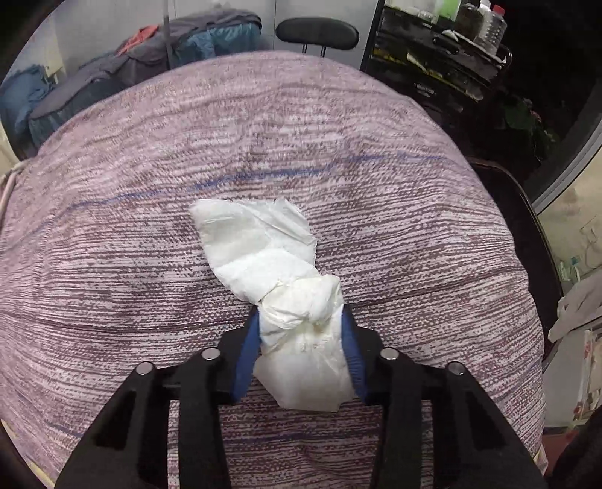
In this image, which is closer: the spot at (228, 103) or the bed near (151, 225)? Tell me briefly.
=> The bed near (151, 225) is closest.
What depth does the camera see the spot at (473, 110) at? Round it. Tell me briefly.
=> It's 16in away.
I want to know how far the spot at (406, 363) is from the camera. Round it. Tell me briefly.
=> I'd estimate 3in.
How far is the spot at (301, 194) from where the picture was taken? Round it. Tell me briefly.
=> Depth: 5in.
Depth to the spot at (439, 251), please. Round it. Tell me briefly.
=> 4in, roughly.
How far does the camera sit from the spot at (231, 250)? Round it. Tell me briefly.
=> Its depth is about 5in.
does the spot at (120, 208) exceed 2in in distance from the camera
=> yep
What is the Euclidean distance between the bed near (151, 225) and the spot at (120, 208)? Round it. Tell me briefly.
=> Roughly 1in in a straight line.
